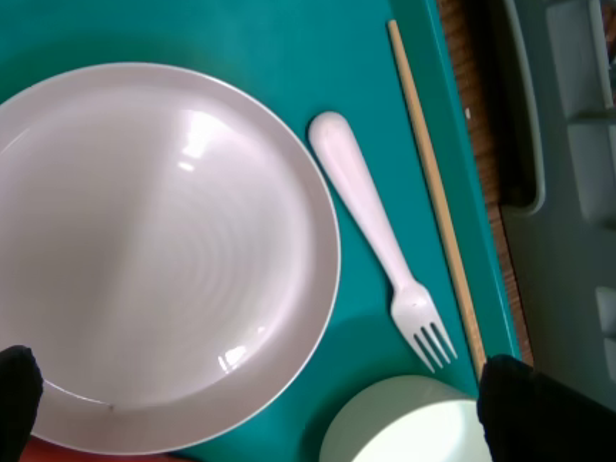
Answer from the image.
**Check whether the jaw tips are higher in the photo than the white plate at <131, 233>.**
No.

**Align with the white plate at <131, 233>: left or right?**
Left.

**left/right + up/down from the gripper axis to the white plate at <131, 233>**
61 millimetres left, 37 millimetres down.

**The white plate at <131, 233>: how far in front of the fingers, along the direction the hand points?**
124 millimetres.

